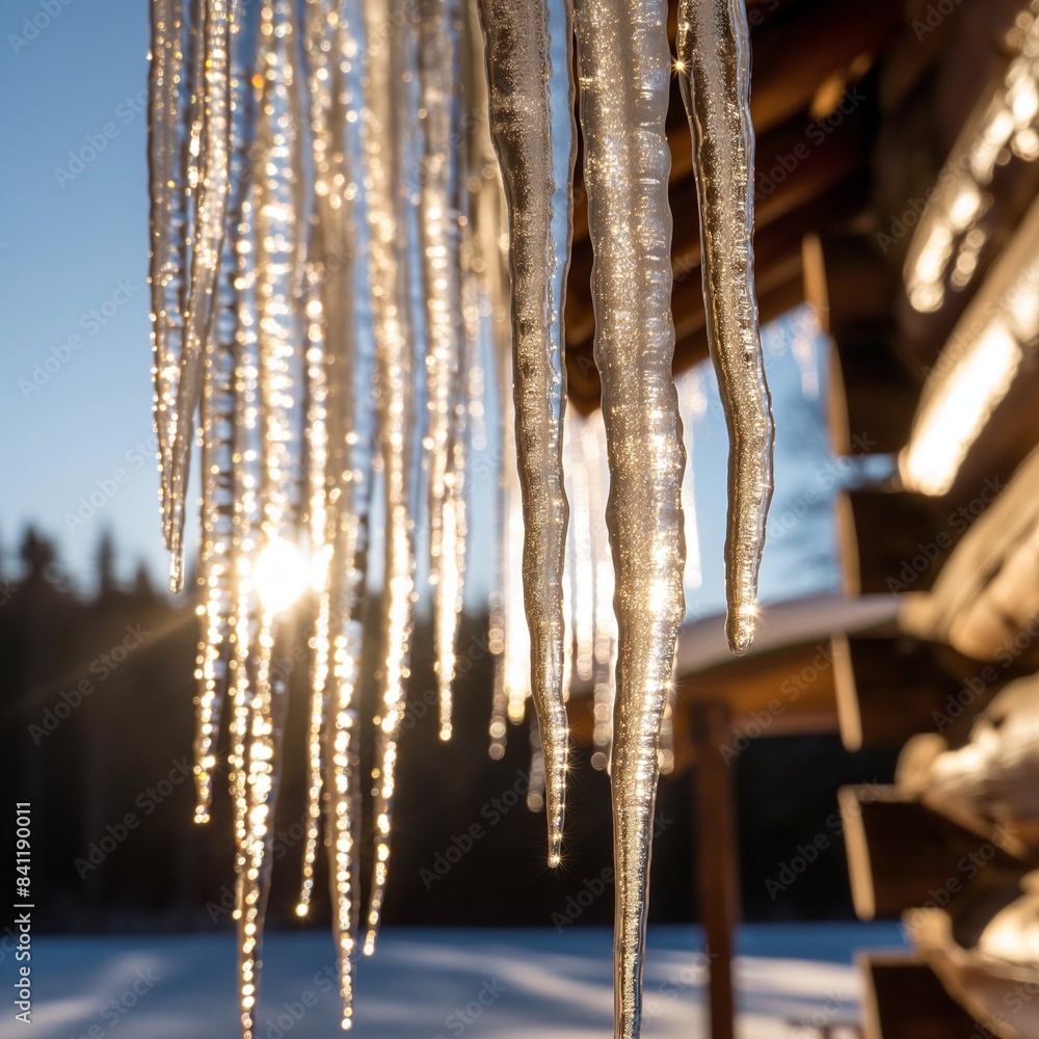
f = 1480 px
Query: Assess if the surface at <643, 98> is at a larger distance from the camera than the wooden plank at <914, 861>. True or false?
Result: false
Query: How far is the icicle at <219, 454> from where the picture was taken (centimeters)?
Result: 110.0 cm
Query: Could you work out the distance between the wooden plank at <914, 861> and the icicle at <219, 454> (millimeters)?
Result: 1381 mm
